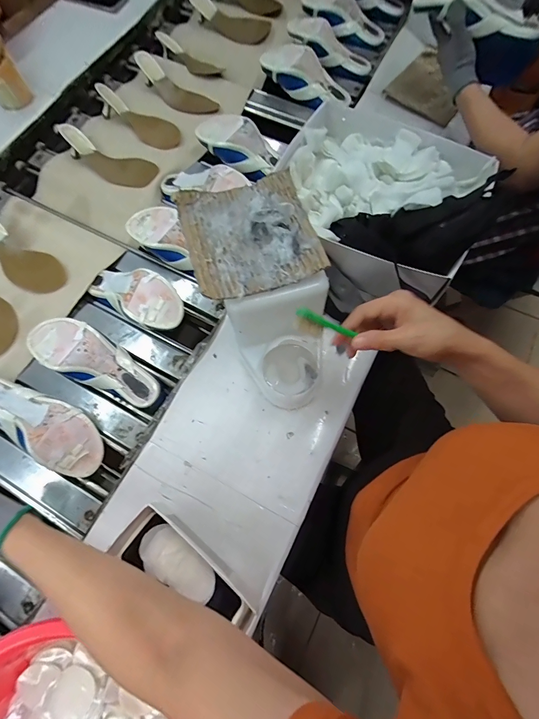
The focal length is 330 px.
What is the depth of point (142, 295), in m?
0.548
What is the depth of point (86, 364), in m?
0.515
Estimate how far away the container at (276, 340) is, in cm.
44.8
